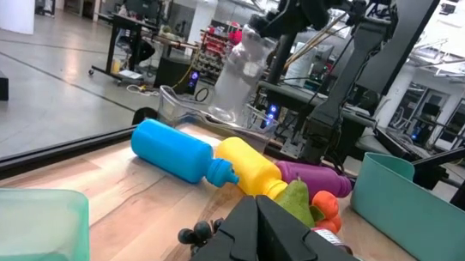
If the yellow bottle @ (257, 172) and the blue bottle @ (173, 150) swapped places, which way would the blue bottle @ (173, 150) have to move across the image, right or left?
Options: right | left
right
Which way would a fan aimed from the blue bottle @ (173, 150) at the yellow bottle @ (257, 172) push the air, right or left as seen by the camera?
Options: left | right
right
